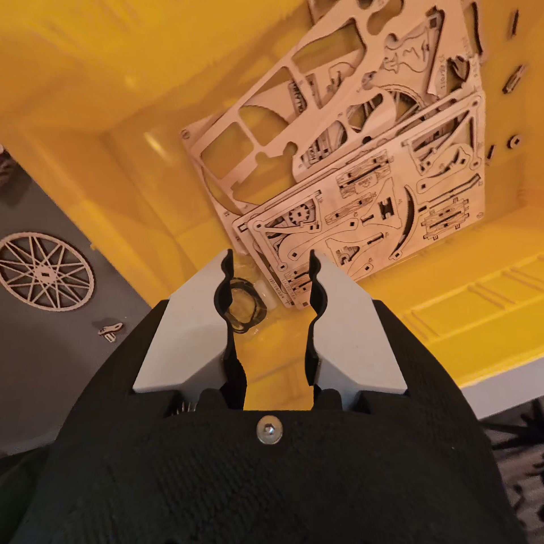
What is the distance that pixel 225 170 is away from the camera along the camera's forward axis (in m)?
0.157

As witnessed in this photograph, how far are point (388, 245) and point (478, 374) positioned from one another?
9.8 centimetres

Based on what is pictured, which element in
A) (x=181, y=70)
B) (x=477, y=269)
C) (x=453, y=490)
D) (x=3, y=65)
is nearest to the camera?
(x=453, y=490)

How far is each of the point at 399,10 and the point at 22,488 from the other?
341 mm

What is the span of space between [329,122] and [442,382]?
0.483 ft

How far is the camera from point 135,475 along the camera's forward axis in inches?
1.72

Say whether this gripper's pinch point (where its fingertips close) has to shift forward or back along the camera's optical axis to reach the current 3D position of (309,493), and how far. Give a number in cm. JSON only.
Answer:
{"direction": "back", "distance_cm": 11.2}

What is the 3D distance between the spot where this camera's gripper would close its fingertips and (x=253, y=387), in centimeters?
10.5

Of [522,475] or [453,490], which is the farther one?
[522,475]

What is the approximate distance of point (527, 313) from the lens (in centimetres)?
13.1

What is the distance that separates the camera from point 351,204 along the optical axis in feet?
0.522

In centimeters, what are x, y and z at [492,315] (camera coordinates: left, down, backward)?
(-13.4, 2.7, -13.8)

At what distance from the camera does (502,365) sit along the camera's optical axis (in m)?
0.119

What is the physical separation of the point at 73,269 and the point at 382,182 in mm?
238

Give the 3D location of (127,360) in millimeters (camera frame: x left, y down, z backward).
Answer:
(44, 27, -70)

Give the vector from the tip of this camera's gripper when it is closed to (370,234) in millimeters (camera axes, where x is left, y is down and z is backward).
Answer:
(-75, -15, -20)

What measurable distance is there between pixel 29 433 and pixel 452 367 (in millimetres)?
405

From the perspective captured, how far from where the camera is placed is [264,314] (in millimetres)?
204

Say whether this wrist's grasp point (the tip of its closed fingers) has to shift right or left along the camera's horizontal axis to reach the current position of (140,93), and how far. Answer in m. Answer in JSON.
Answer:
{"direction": "left", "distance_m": 0.070}

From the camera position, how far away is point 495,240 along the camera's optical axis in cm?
17.7

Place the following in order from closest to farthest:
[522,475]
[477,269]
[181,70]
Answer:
[181,70], [477,269], [522,475]

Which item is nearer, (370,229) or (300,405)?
(300,405)

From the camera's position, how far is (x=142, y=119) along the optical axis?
14.1 cm

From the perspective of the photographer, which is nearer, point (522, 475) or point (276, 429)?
point (276, 429)

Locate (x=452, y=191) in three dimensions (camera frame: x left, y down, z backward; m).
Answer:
(-0.130, -0.058, -0.165)

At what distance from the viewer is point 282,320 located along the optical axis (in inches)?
8.20

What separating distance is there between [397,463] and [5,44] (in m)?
0.147
